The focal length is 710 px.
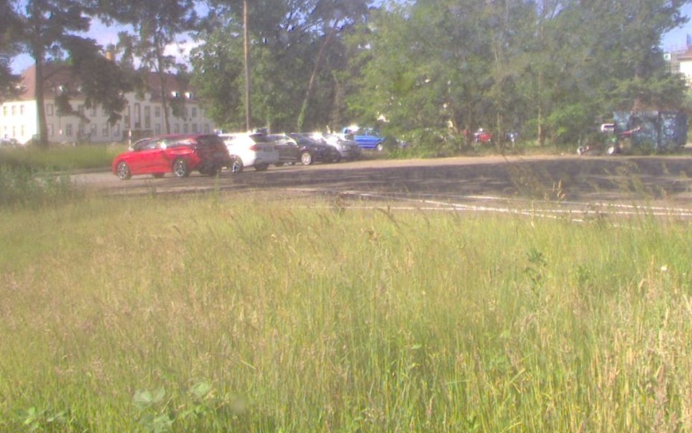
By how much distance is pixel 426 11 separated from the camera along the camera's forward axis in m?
30.0

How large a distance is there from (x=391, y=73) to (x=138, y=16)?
49.6 ft

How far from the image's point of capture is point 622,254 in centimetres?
553

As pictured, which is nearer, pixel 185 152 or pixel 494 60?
pixel 185 152

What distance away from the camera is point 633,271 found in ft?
16.3

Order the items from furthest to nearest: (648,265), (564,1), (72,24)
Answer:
(72,24) → (564,1) → (648,265)

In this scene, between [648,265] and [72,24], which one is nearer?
[648,265]

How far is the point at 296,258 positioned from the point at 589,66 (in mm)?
27202

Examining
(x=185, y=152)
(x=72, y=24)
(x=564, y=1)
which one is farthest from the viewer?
(x=72, y=24)

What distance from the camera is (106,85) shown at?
4065 cm

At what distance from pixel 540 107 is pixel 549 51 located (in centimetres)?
285

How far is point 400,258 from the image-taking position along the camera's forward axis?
19.3 ft

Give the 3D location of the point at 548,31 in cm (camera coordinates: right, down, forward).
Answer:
(771, -674, 2653)

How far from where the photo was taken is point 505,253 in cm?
589

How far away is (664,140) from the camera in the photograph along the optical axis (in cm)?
2896

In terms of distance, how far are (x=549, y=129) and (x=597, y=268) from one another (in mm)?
25933

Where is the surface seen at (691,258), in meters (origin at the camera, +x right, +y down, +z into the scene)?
(2.33, 0.27, 4.83)

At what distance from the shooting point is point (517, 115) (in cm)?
3013

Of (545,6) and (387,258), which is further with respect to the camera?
(545,6)

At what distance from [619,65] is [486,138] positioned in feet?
21.4

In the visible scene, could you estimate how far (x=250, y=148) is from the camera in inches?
1011

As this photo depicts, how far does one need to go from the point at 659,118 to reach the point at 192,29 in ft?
64.9

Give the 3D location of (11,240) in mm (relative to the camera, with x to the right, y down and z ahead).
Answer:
(-3683, 252, 7872)
